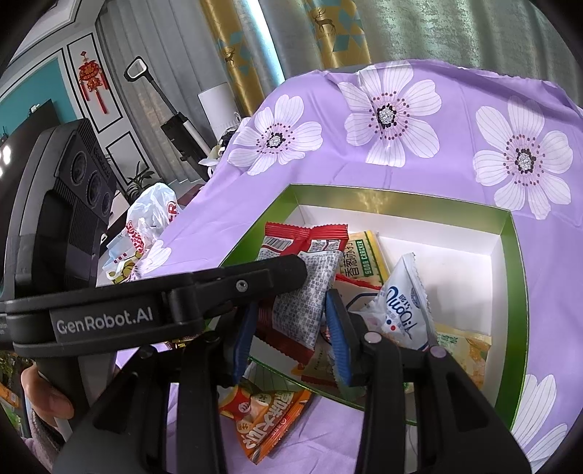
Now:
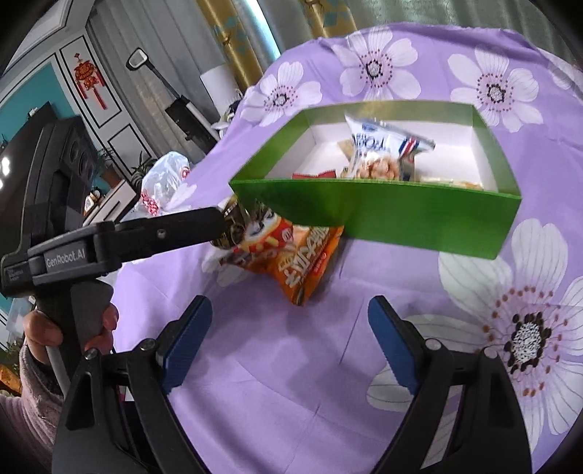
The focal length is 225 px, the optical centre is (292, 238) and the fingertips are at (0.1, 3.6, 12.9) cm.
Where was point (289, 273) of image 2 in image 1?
[245, 438]
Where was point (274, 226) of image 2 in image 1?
[229, 399]
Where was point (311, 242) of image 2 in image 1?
[269, 416]
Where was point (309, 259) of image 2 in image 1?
[266, 430]
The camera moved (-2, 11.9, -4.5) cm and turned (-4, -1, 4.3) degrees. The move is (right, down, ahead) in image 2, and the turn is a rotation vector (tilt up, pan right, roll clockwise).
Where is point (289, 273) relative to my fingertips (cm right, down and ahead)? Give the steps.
Match in image 1: (245, 438)
Lens distortion: too large to triangulate
Estimated depth ≈ 17.2 cm
Right of the camera = (x - centre x) * depth / focal length = (289 - 292) * 17.2 / 225 = -0.2 cm
Down from the camera = (y - centre y) * depth / focal length = (273 - 238) * 17.2 / 225 = 2.7 cm
Offset = (right, down, depth) - fingertips = (-0.2, 2.7, 17.2) - (0.1, 3.6, 12.9) = (-0.3, -0.9, 4.3) cm
Between the fingers? no
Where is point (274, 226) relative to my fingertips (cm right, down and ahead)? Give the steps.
Match in image 1: (229, 399)
Lens distortion: too large to triangulate
Estimated depth ≈ 18.0 cm
Right of the camera = (x - centre x) * depth / focal length = (274 - 292) * 18.0 / 225 = -1.4 cm
Down from the camera = (y - centre y) * depth / focal length = (226 - 238) * 18.0 / 225 = -1.0 cm
Offset = (right, down, depth) - fingertips = (-1.4, -1.0, 18.0) - (0.1, 3.6, 12.9) = (-1.5, -4.6, 5.1) cm
Between the fingers? no
